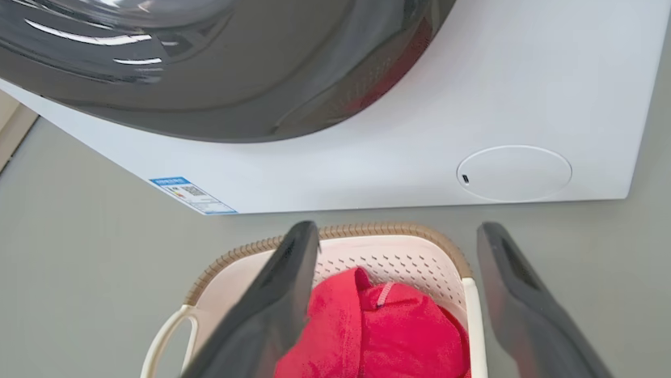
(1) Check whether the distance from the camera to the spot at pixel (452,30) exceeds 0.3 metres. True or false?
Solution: False.
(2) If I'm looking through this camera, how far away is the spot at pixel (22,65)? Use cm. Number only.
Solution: 33.8
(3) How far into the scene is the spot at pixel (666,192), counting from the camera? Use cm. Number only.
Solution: 35.9
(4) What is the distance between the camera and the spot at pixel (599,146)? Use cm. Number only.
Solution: 28.4
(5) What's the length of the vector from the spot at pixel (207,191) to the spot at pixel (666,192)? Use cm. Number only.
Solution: 55.1
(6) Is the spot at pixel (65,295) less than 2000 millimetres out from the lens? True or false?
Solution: True.
